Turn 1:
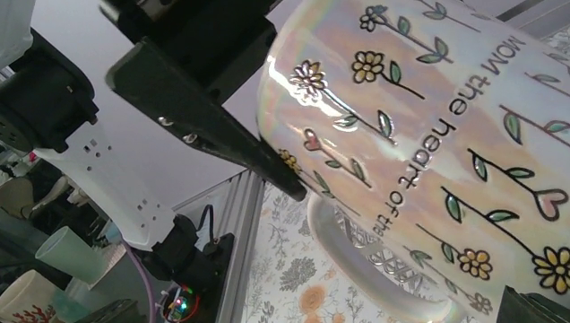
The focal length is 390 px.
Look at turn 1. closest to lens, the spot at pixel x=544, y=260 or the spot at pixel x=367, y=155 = the spot at pixel x=544, y=260
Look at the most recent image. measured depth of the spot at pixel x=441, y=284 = 11.5 cm
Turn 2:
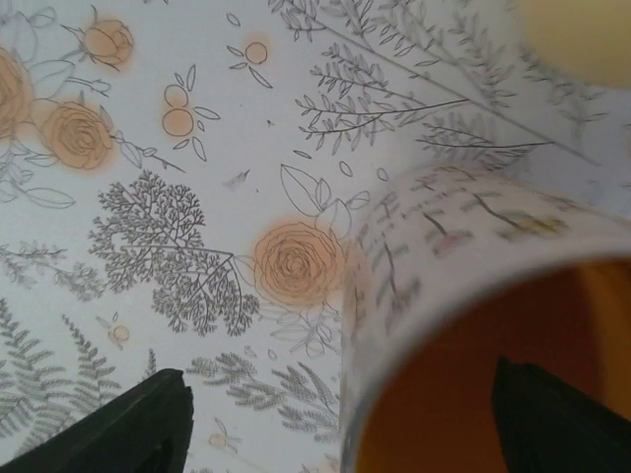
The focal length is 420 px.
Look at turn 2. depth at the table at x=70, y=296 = 20.1 cm
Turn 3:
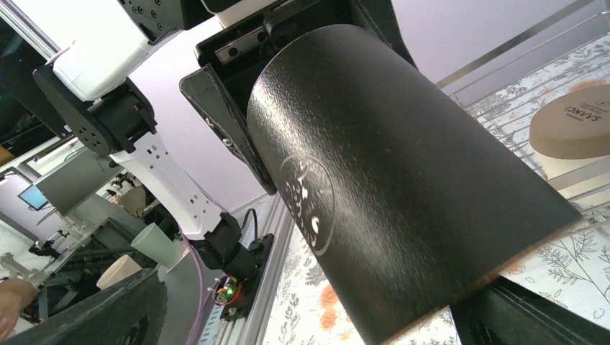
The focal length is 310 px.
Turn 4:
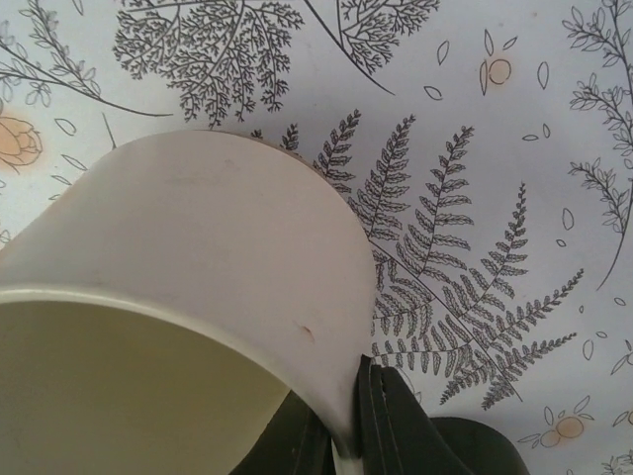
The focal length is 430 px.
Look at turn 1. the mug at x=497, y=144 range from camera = 9.1 cm
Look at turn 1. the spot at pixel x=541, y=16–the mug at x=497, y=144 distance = 71.6 cm
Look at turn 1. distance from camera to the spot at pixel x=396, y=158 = 10.5 cm
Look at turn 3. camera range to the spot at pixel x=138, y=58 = 32.6 cm
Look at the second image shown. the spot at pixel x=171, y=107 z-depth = 17.5 cm
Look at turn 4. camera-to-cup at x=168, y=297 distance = 6.7 cm
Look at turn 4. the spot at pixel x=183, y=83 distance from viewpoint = 13.8 cm
